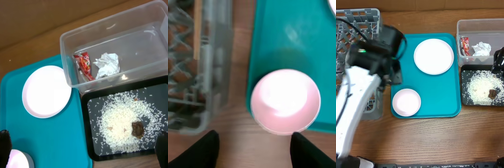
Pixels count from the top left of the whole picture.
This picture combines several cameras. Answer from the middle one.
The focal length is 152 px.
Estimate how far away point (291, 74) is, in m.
0.264
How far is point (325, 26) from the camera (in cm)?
27.6
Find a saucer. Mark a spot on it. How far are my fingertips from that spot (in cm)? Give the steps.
Where the fingertips would meet: at (253, 138), depth ≈ 9.5 cm
Saucer: at (285, 100), depth ≈ 29.8 cm
Forward = object depth - fingertip depth = 29.8 - 9.5 = 20.3 cm
Right of the fingertips ≈ 6.0 cm
Down from the fingertips ≈ -0.3 cm
Total distance = √(forward² + right² + down²) = √(20.3² + 6.0² + (-0.3)²) = 21.2 cm
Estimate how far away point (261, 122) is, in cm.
27.1
